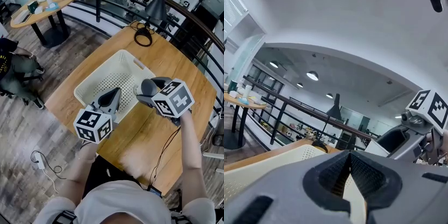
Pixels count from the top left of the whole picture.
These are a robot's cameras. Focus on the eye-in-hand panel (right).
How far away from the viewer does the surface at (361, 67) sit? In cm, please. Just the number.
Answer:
283
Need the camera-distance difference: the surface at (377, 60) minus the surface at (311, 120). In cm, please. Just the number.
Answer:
-477
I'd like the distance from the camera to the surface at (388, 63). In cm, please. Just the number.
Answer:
109
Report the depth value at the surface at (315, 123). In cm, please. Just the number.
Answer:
581
